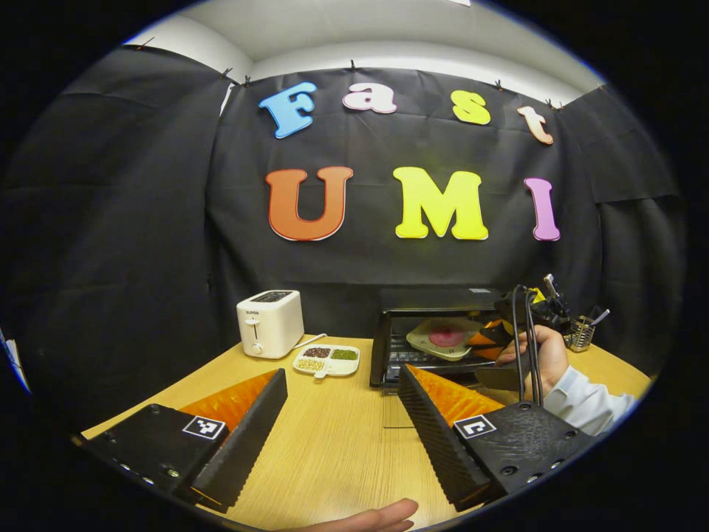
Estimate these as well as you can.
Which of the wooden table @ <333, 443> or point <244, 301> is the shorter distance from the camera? the wooden table @ <333, 443>
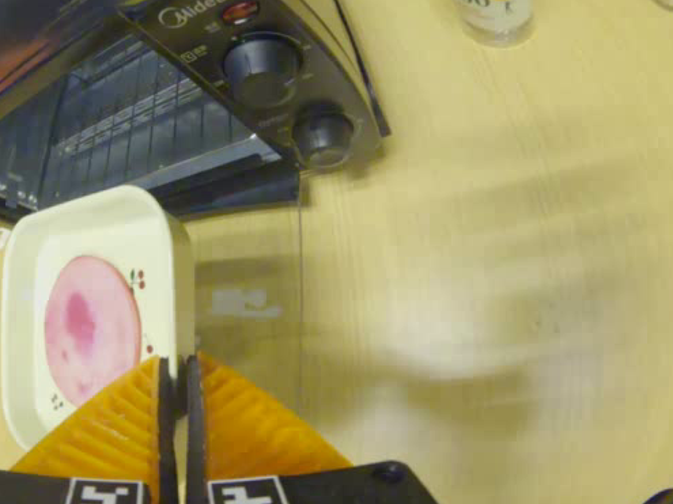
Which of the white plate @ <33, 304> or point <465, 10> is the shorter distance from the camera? the white plate @ <33, 304>
